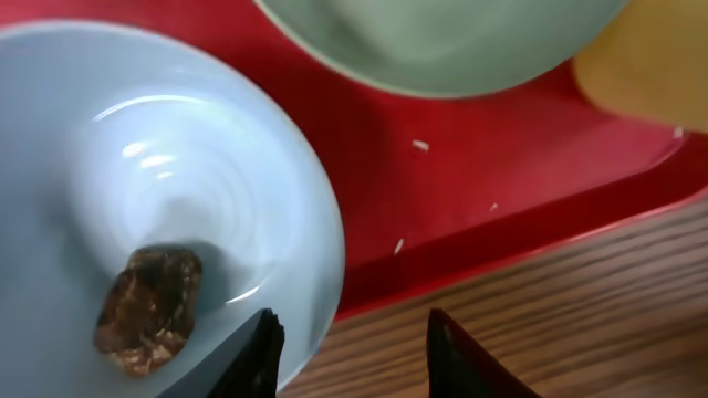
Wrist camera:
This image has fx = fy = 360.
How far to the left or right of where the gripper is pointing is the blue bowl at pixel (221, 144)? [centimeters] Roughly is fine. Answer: 5 cm left.
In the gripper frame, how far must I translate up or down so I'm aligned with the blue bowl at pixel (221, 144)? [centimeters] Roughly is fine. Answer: 3 cm up.
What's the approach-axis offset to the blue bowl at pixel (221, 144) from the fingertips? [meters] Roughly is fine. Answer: Roughly 0.05 m.
